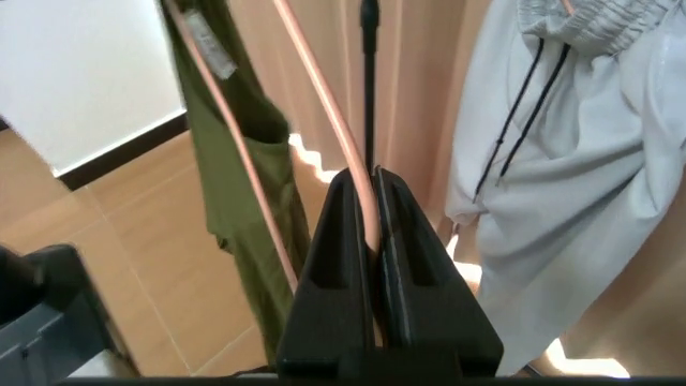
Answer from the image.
Q: Depth order question: does point x=619, y=210 come after point x=561, y=145 going away from the camera? (Y/N)
A: N.
Q: Report the depth value at point x=145, y=186.
A: About 150 centimeters.
Q: Nearer to camera: point x=668, y=320, or point x=147, y=67?
A: Point x=668, y=320.
Q: Quick check: how far is point x=668, y=320 from point x=619, y=210?
A: About 71 centimeters.
Q: How far back from the lens is point x=44, y=58?
A: About 124 centimeters.
Q: Checking: how far is point x=621, y=337 from my camera right now?
A: About 82 centimeters.
